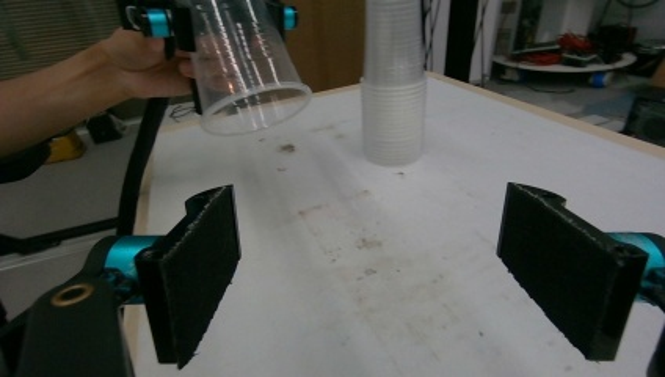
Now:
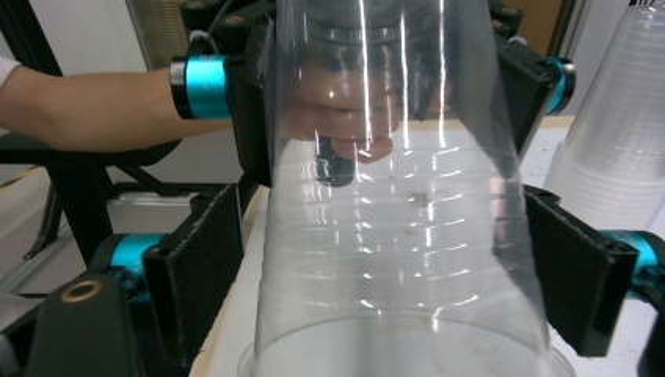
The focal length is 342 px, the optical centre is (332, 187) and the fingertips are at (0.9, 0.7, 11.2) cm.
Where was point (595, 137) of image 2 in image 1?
[376, 66]
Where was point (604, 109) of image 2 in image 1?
[376, 45]
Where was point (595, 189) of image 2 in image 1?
[388, 98]
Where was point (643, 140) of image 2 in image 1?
[400, 60]
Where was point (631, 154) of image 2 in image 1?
[397, 70]
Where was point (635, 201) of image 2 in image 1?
[412, 99]
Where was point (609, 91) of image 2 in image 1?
[375, 34]
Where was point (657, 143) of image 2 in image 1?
[408, 60]
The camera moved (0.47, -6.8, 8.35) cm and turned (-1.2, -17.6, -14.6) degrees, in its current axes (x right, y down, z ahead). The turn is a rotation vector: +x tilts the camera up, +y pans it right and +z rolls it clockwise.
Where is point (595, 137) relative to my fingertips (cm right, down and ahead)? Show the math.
In image 1: (376, 66)
Lens distortion: small
Without the rotation = (376, 66) rotated by (1.2, 17.6, 14.6) degrees = (526, 75)
Disparity in x = 526 - 595 = -69 px
Pixels from centre = 526 - 332 = 194 px
Depth = (focal length · move right - pixels from centre · move ahead) / disparity = (342 · 0.47 - 194 · 8.35) / (-69) = (160.74 - 1619.9) / (-69) = -1459.16 / (-69) = 21.1 cm
Right of the camera ≈ 16.4 cm
Down from the camera ≈ -3.2 cm
From the fingertips = (right, down, depth) - fingertips = (16.4, -3.2, 21.1) - (0.9, 0.7, 11.2) = (15.5, -3.9, 9.9) cm
Between the fingers? no
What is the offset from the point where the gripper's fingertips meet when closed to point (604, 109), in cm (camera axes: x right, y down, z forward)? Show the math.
In image 1: (376, 45)
Lens distortion: small
Without the rotation = (376, 45) rotated by (1.2, 17.6, 14.6) degrees = (532, 52)
Disparity in x = 532 - 604 = -72 px
Pixels from centre = 532 - 332 = 200 px
Depth = (focal length · move right - pixels from centre · move ahead) / disparity = (342 · 0.47 - 200 · 8.35) / (-72) = (160.74 - 1670) / (-72) = -1509.26 / (-72) = 21.0 cm
Right of the camera ≈ 16.9 cm
Down from the camera ≈ -4.9 cm
From the fingertips = (right, down, depth) - fingertips = (16.9, -4.9, 21.0) - (0.9, 0.7, 11.2) = (16.0, -5.6, 9.8) cm
Between the fingers? no
